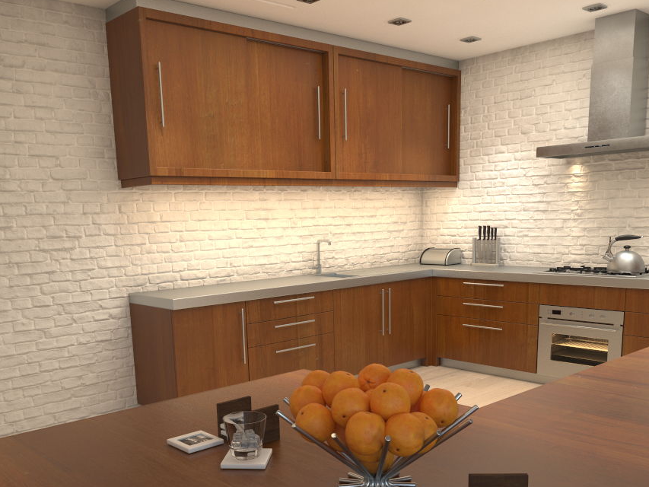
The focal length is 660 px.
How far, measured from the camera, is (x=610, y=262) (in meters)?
5.08

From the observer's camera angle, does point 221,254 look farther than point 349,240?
No

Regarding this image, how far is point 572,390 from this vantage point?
72.6 inches

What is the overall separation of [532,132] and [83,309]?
4.07 meters

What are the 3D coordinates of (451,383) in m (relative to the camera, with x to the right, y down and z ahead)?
(1.08, 1.18, 5.54)

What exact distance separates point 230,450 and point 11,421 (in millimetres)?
3423

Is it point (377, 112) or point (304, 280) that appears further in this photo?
point (377, 112)

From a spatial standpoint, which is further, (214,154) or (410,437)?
(214,154)

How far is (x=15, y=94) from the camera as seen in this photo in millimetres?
4257

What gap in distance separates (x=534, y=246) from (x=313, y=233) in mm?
1985

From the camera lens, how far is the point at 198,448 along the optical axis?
1.40m

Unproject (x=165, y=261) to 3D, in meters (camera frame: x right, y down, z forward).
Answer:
(-1.19, 0.13, 4.96)

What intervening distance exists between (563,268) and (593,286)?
1.69ft

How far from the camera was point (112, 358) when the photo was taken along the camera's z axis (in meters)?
4.66

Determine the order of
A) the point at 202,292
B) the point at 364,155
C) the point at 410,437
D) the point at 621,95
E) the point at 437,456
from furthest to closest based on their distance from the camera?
the point at 364,155 > the point at 621,95 > the point at 202,292 > the point at 437,456 > the point at 410,437

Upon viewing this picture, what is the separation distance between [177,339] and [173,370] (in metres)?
0.21

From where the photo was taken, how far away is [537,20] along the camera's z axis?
536 cm

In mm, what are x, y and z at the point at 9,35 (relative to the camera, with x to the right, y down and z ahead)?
(-1926, -1255, 4245)

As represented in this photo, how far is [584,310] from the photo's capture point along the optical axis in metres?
5.13

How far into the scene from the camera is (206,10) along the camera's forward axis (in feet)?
15.5

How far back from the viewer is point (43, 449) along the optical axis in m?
1.43

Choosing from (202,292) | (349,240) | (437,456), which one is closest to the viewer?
(437,456)

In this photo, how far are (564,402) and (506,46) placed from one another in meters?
4.96
